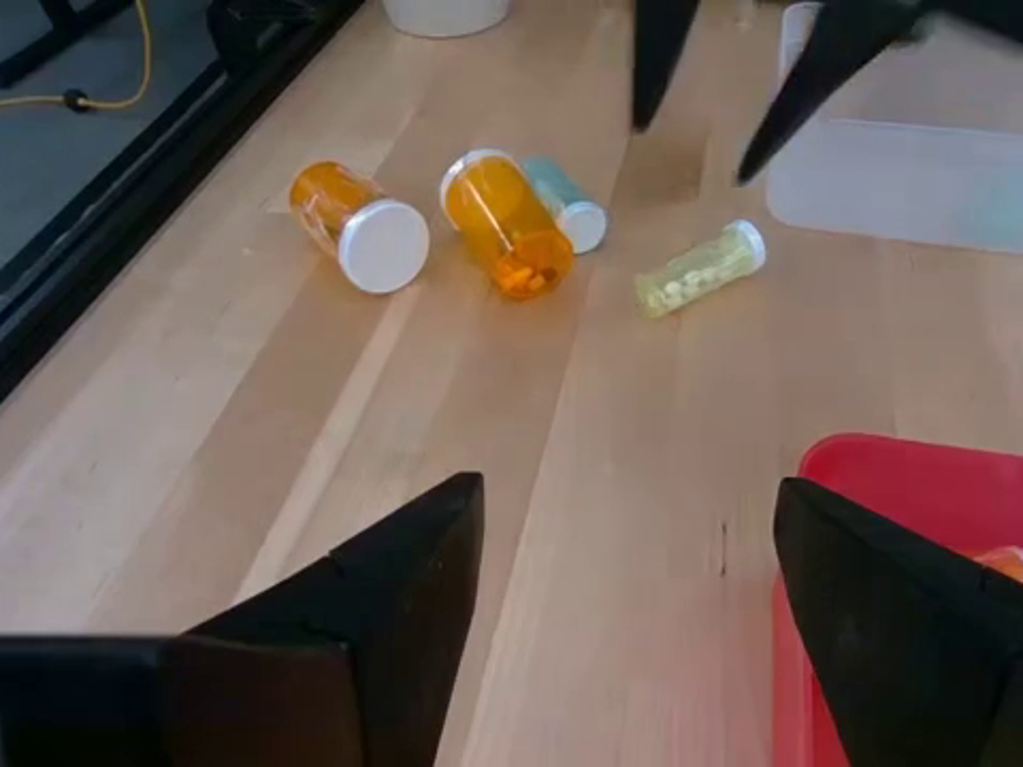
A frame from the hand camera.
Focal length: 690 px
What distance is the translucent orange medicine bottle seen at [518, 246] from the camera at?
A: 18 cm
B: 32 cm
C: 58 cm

B

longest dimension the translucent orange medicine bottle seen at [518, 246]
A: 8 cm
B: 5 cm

A

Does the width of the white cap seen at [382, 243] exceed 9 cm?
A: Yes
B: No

B

